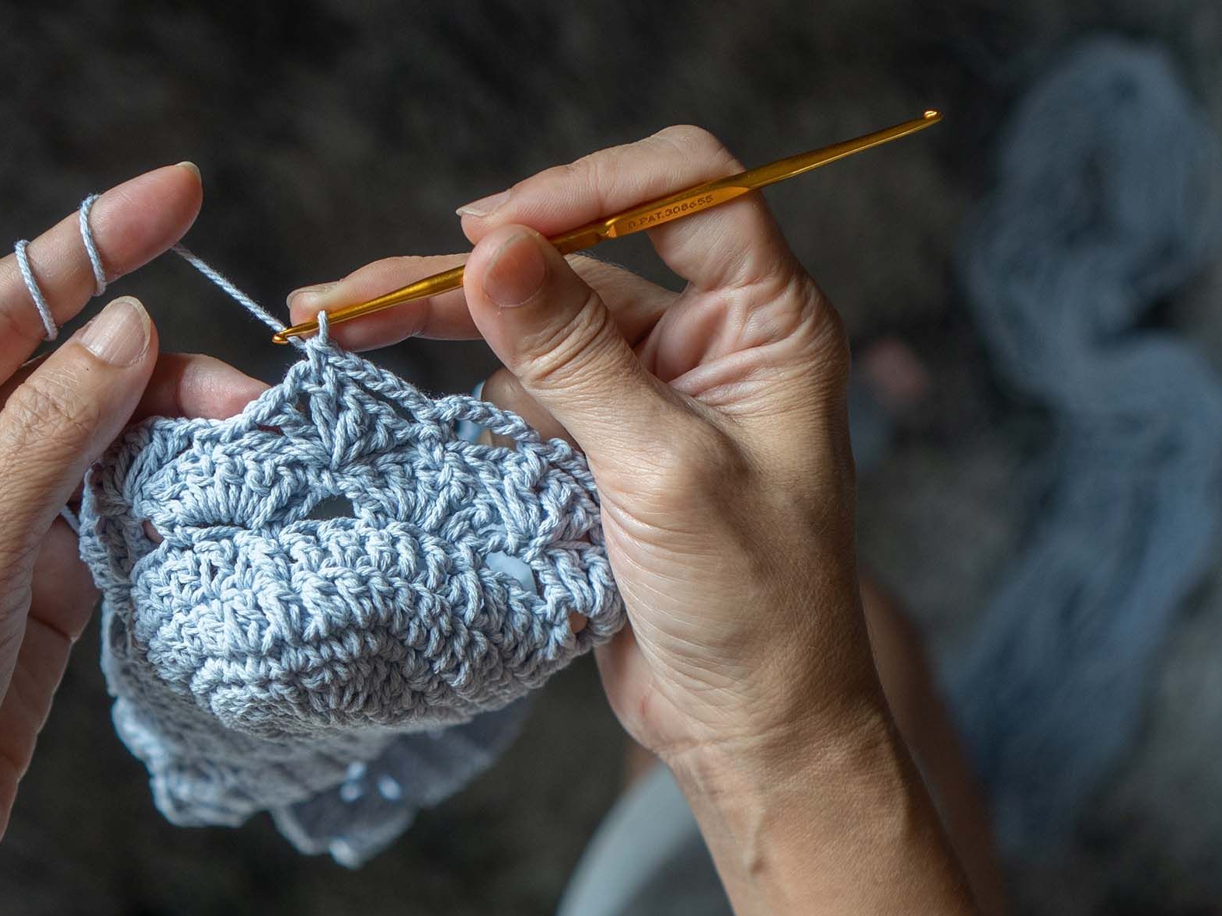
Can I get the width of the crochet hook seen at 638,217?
0.4 cm.
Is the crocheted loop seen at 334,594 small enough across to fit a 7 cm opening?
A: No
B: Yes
A
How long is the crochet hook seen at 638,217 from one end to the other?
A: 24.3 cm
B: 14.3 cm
B
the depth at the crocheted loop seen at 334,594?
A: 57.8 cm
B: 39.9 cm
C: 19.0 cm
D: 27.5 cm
D
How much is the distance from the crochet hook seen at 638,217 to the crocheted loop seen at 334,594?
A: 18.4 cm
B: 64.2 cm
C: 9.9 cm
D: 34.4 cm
C
